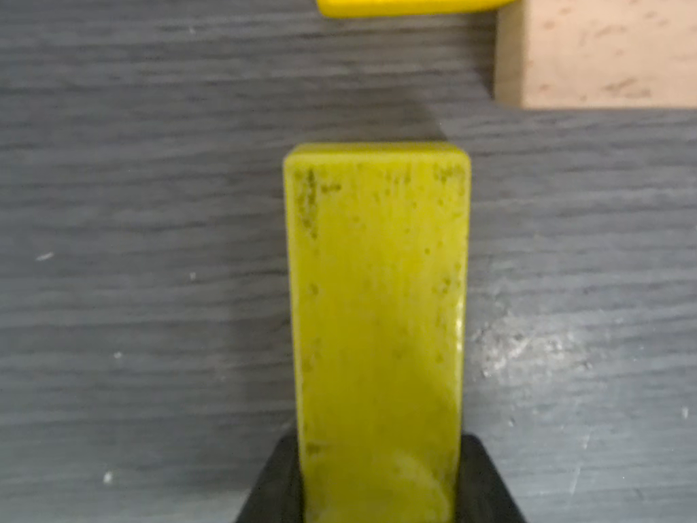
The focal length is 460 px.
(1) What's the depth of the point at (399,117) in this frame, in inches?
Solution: Roughly 2.9 in.
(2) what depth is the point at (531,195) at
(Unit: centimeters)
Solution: Roughly 7.9 cm.
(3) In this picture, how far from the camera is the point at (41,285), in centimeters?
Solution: Roughly 8.4 cm.
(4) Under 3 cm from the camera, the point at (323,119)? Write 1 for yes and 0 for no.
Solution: 0
